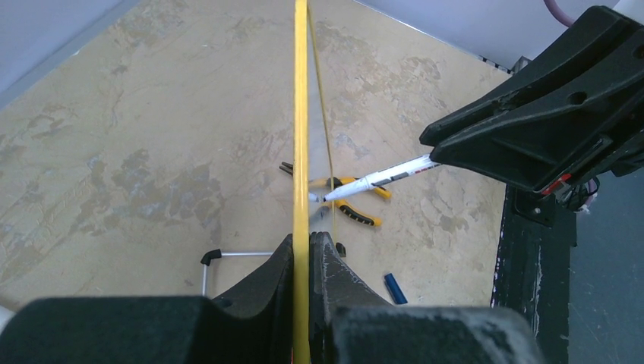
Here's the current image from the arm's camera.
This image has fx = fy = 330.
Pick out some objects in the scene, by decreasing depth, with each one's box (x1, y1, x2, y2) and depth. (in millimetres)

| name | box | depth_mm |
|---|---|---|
| yellow black pliers | [279, 162, 392, 226] | 447 |
| blue marker cap | [384, 273, 408, 305] | 413 |

